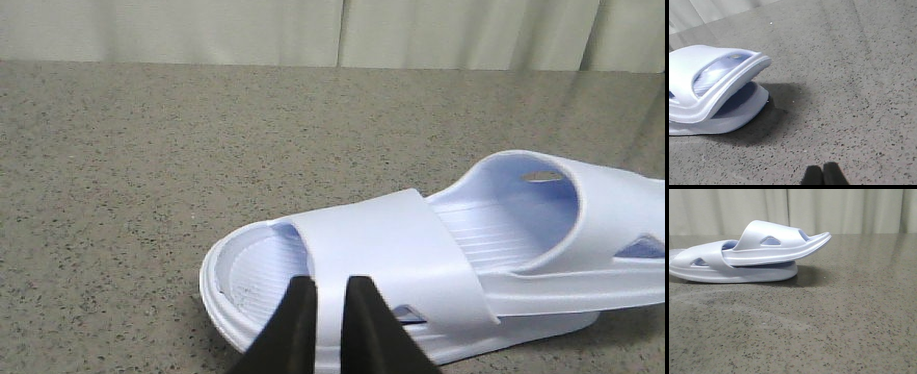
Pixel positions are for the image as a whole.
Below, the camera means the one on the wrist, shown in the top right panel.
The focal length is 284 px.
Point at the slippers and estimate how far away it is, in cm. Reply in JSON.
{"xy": [704, 94], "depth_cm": 25.3}
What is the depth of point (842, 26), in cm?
42.2
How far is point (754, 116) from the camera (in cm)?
32.5
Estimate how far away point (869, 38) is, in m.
0.362
